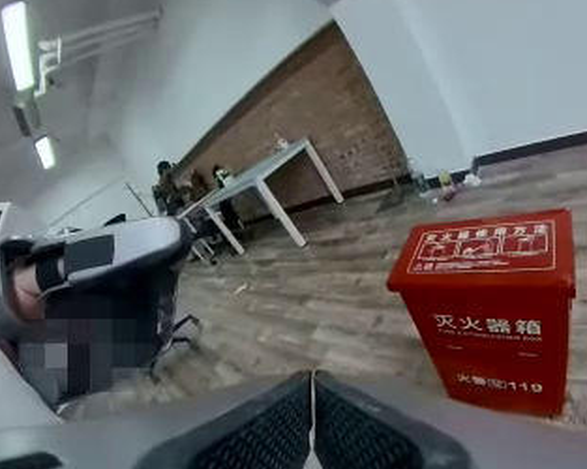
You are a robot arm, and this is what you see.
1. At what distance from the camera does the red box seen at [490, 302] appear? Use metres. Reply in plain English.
Maybe 0.43 m.
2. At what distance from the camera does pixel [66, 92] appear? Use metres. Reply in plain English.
Maybe 3.16 m.
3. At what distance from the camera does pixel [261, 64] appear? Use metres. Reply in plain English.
Maybe 2.27 m.
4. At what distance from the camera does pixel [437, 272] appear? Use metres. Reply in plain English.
Maybe 0.51 m.
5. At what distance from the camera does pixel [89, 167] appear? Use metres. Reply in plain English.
Maybe 4.96 m.
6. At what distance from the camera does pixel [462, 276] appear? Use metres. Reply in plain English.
Maybe 0.46 m.
